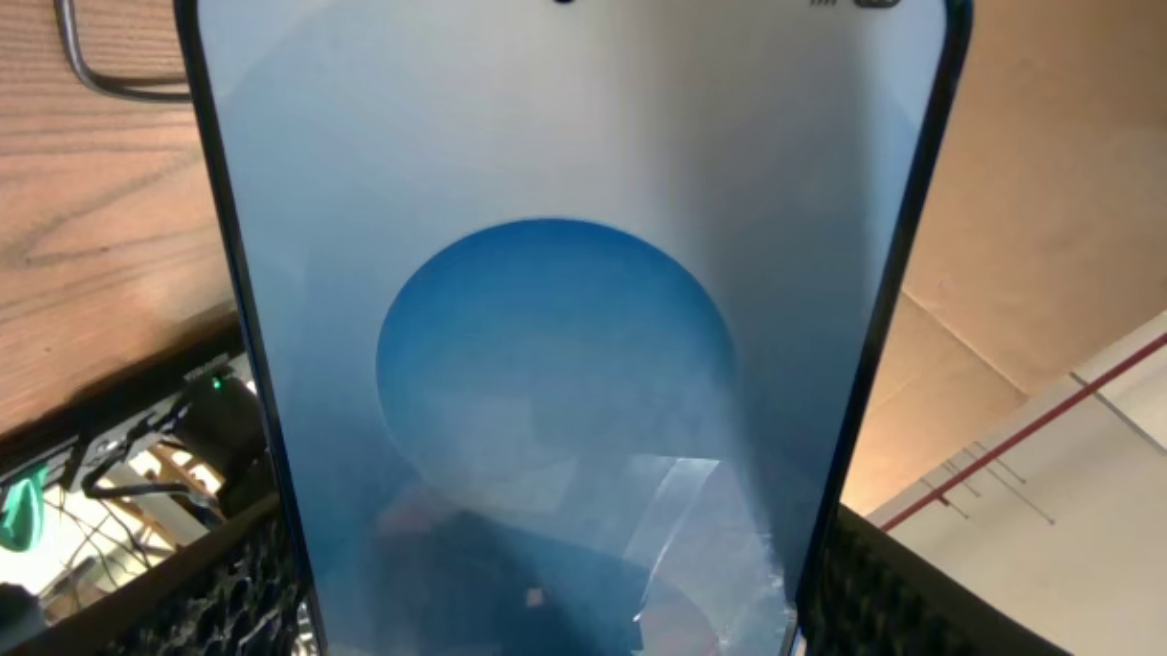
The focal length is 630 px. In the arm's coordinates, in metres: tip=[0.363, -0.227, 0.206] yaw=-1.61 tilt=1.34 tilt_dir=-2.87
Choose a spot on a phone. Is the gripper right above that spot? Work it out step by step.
Phone: at (568, 169)
Going straight down, the gripper lands at: (552, 531)
Error right in the picture ≈ 0.041 m
Error up in the picture ≈ 0.025 m
Picture right, in the arm's axes = (cos(yaw), sin(yaw)) = (cos(-1.61), sin(-1.61)) = (-0.039, -0.999)
Picture up, in the arm's axes = (-sin(yaw), cos(yaw)) = (0.999, -0.039)
Move = error right × picture right + error up × picture up = 0.041 × (-0.039, -0.999) + 0.025 × (0.999, -0.039) = (0.023, -0.042) m
New position = tip + move = (0.363, -0.227) + (0.023, -0.042) = (0.386, -0.269) m
Distance to move = √(0.023² + (-0.042)²) = 0.048 m
Lined up (within 0.02 m)? 0.048 ≥ 0.02, so no
